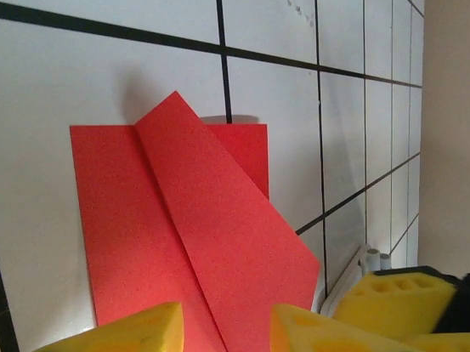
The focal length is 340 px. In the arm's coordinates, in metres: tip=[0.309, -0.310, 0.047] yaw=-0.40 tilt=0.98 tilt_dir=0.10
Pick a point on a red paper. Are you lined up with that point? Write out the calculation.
Red paper: pixel (252, 264)
Where the gripper would land, going straight down: (141, 293)
Error right in the picture ≈ 0.039 m
Error up in the picture ≈ 0.007 m
Picture right, in the arm's axes = (cos(yaw), sin(yaw)) = (cos(-0.40), sin(-0.40)) = (0.921, -0.389)
Picture up, in the arm's axes = (-sin(yaw), cos(yaw)) = (0.389, 0.921)
Move = error right * picture right + error up * picture up = 0.039 * (0.921, -0.389) + 0.007 * (0.389, 0.921) = (0.039, -0.009) m
New position = tip + move = (0.309, -0.310) + (0.039, -0.009) = (0.348, -0.319) m
Length of the move = sqrt(0.039^2 + (-0.009)^2) = 0.040 m
Lined up (within 0.02 m)? 0.040 >= 0.02, so no
